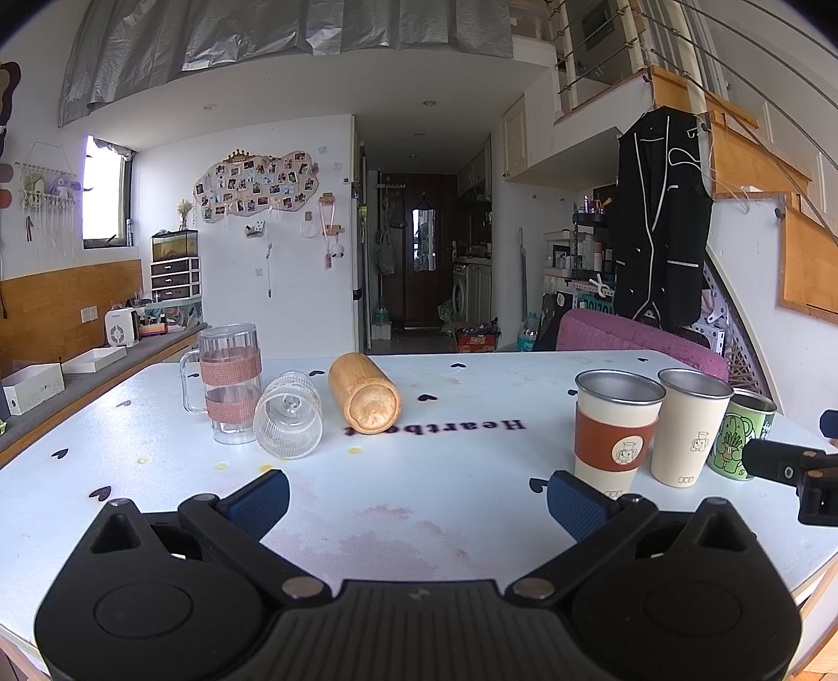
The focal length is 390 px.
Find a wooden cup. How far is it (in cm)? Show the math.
Pixel: (367, 398)
Opposite edges: (338, 406), (388, 379)
Span in the image = sqrt((388 - 338)^2 + (406 - 379)^2) = 57 px
True span: about 6.5 cm
Depth = focal length * true span / span in the image = 390 * 6.5 / 57 = 44.5 cm
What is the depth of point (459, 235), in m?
4.464
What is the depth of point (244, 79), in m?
1.427
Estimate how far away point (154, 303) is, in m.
2.171
